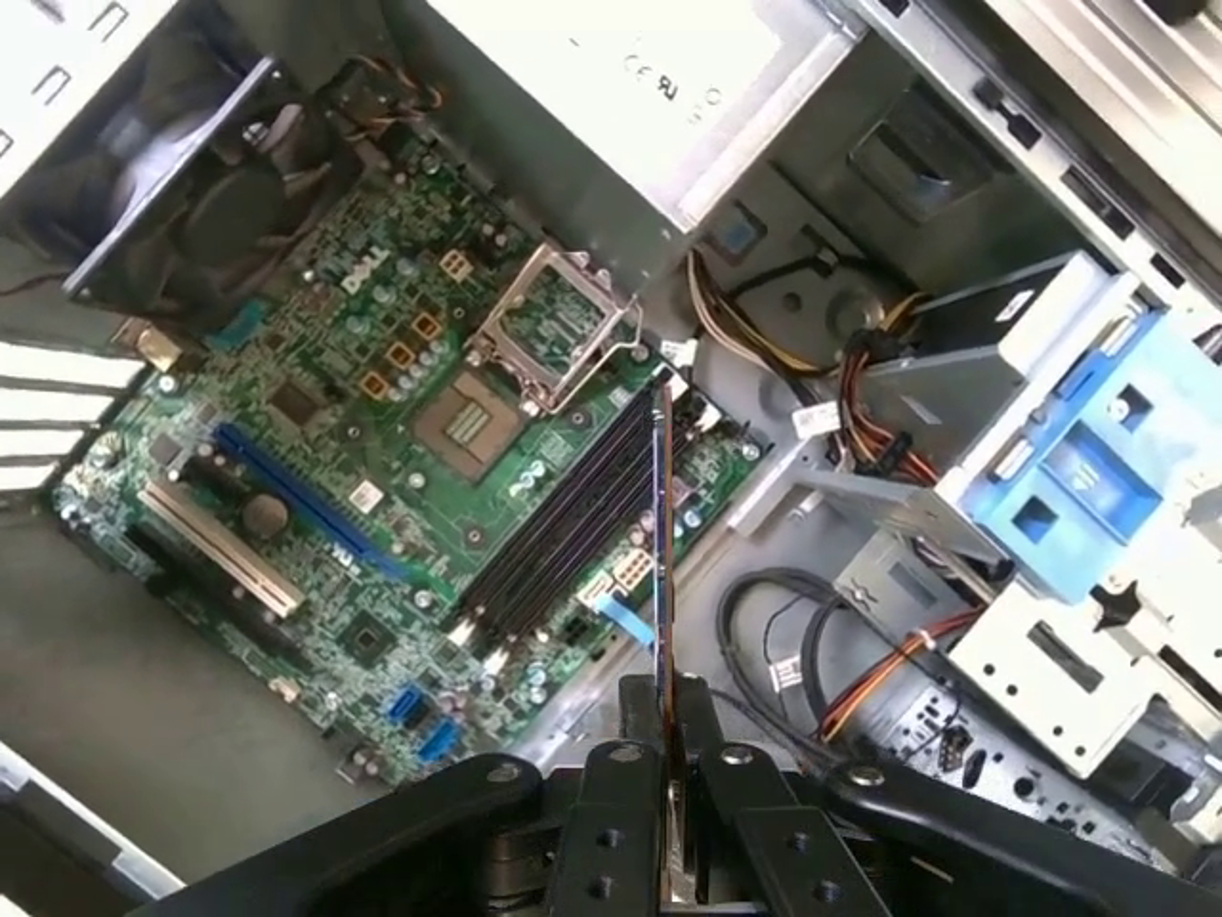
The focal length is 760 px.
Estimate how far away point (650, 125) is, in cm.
21.7
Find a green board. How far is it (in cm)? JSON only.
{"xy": [346, 354], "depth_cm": 35.3}
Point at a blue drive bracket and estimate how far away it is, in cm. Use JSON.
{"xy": [1135, 411], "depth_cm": 22.2}
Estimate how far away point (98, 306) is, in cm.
22.3
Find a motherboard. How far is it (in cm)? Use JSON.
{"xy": [384, 491], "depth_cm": 35.8}
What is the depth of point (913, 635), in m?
0.33
